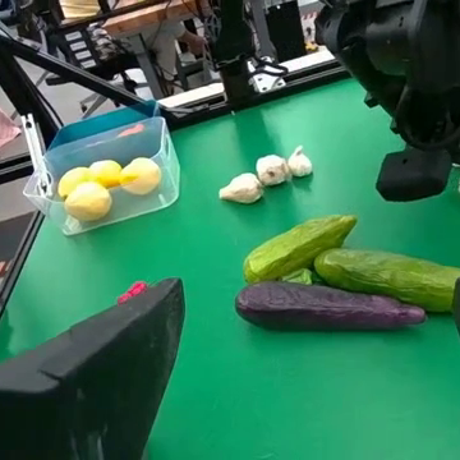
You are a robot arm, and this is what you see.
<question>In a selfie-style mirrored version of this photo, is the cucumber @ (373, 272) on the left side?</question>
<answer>yes</answer>
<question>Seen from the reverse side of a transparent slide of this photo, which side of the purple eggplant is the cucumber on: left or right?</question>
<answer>left</answer>
